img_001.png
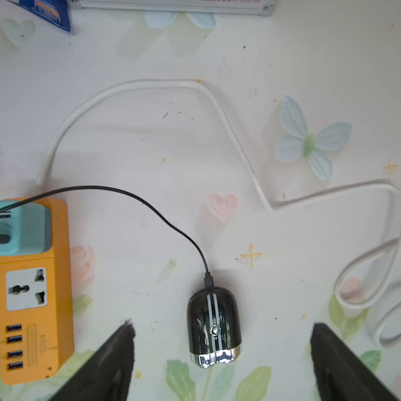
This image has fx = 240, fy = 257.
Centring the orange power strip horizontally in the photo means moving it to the right.
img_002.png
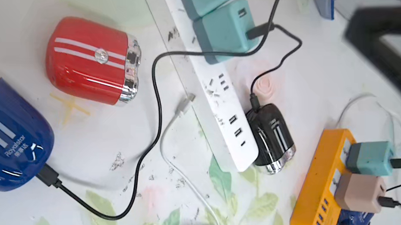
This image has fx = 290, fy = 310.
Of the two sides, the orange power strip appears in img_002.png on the right.
